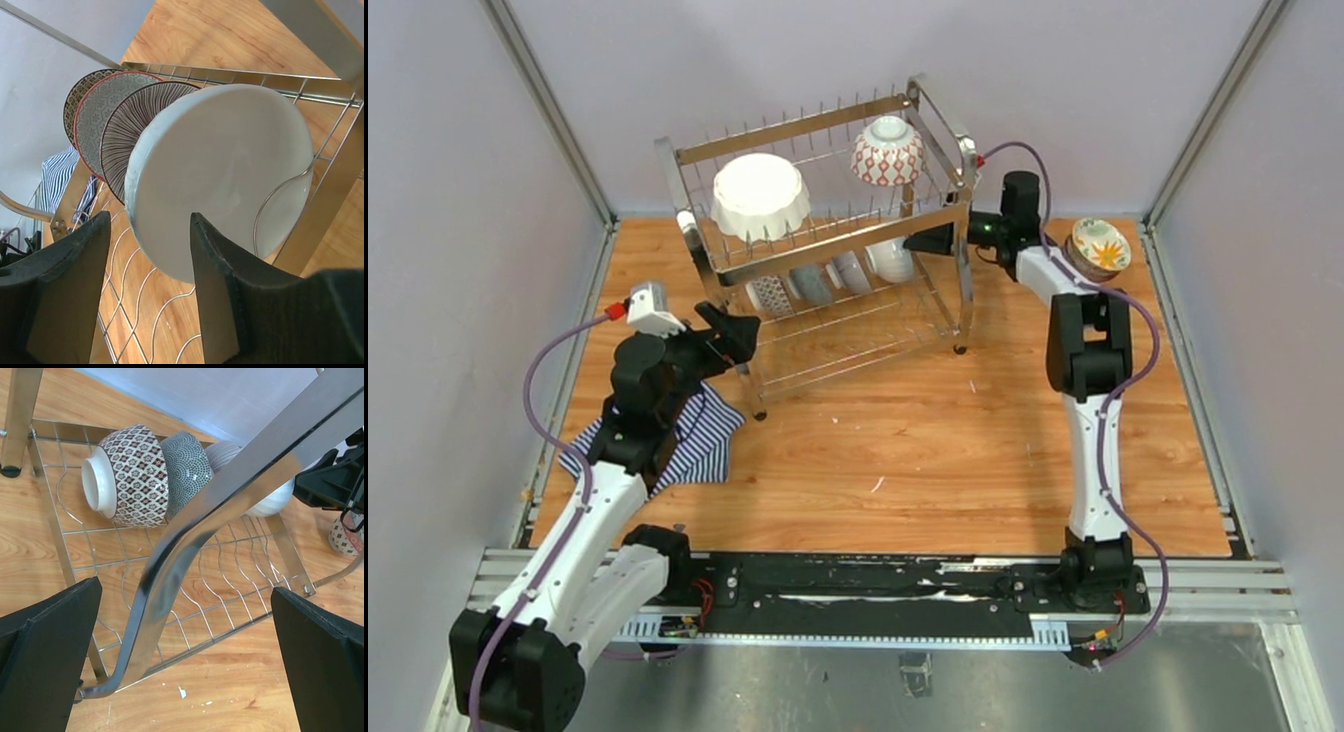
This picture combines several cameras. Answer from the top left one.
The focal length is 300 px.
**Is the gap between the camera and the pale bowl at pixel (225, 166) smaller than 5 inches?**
no

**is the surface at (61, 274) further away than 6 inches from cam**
no

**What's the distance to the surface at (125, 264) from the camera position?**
15.8 inches

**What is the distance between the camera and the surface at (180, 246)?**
6.5 inches

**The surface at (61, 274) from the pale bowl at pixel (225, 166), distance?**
4.4 inches

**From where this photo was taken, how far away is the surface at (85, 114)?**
11.1 inches

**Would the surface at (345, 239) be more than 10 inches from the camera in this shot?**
no

